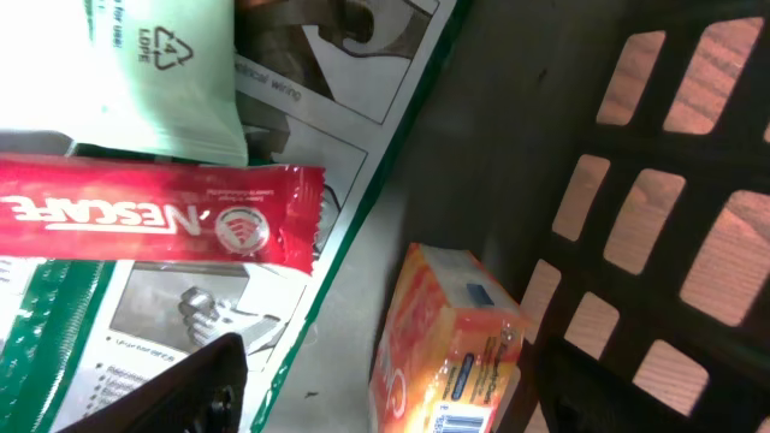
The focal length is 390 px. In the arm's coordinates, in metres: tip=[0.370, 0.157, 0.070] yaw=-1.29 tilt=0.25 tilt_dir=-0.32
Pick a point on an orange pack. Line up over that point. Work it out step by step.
Orange pack: at (452, 336)
Going straight down, the gripper lands at: (364, 270)
Gap right in the image ≈ 0.019 m
Gap up in the image ≈ 0.001 m
Image right, in the arm's axes = (cos(yaw), sin(yaw)) = (cos(-1.29), sin(-1.29)) = (0.277, -0.961)
Image up, in the arm's axes = (-sin(yaw), cos(yaw)) = (0.961, 0.277)
Move = gap right * image right + gap up * image up = 0.019 * (0.277, -0.961) + 0.001 * (0.961, 0.277) = (0.006, -0.018) m
Goal = tip + move = (0.370, 0.157) + (0.006, -0.018) = (0.376, 0.139) m
Distance to move = sqrt(0.006^2 + (-0.018)^2) = 0.019 m
Lined up to begin with (within 0.02 m)? 0.019 < 0.02, so yes
